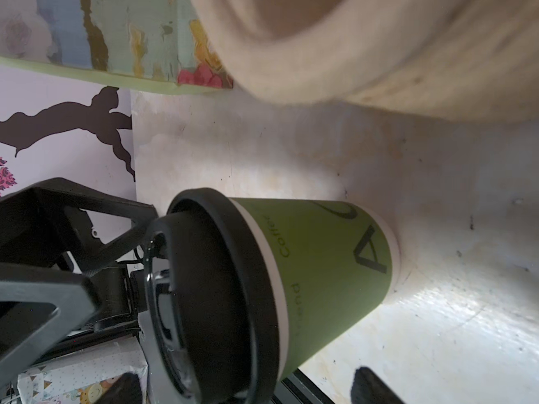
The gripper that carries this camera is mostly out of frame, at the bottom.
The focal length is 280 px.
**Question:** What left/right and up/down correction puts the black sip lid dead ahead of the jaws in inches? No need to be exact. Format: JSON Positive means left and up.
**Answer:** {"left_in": 0, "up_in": 1}

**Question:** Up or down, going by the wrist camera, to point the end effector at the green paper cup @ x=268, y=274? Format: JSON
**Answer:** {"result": "up"}

